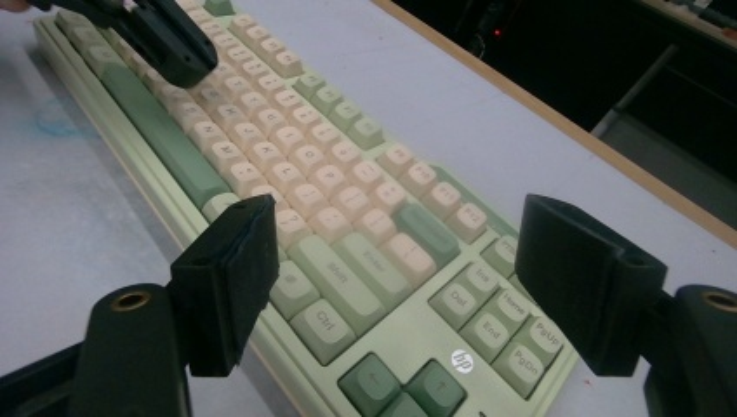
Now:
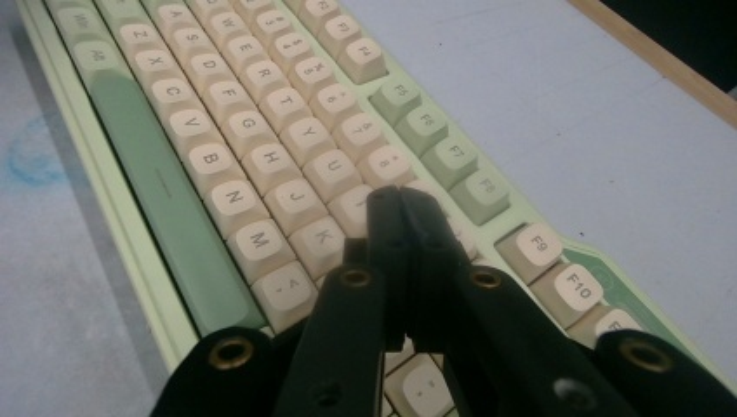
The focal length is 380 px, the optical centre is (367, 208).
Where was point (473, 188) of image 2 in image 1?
[359, 128]
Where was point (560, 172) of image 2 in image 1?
[429, 142]
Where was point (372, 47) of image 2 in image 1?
[293, 56]
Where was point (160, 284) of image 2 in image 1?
[163, 174]
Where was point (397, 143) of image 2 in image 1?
[311, 107]
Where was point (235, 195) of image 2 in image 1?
[209, 128]
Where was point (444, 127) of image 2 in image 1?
[340, 97]
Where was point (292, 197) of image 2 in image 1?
[246, 130]
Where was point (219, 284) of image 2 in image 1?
[203, 169]
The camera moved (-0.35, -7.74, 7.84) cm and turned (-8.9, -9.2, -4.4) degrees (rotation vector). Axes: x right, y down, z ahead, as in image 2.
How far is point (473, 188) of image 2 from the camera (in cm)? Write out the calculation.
Same point in image 1: (359, 128)
Lens distortion: small
With the camera's turn undone = (359, 128) rotated by (8.9, 9.2, 4.4) degrees = (430, 64)
Disparity in y = 64 - 188 = -124 px
Pixels from centre = 64 - 208 = -144 px
Depth = (focal length * move down - pixels from centre * move ahead) / disparity = (380 * (-7.74) - (-144) * 7.84) / (-124) = (-2941.2 - (-1128.96)) / (-124) = -1812.24 / (-124) = 14.6 cm
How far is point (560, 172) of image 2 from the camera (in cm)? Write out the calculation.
Same point in image 1: (429, 142)
Lens distortion: small
With the camera's turn undone = (429, 142) rotated by (8.9, 9.2, 4.4) degrees = (506, 83)
Disparity in y = 83 - 172 = -89 px
Pixels from centre = 83 - 208 = -125 px
Depth = (focal length * move down - pixels from centre * move ahead) / disparity = (380 * (-7.74) - (-125) * 7.84) / (-89) = (-2941.2 - (-980)) / (-89) = -1961.2 / (-89) = 22.0 cm
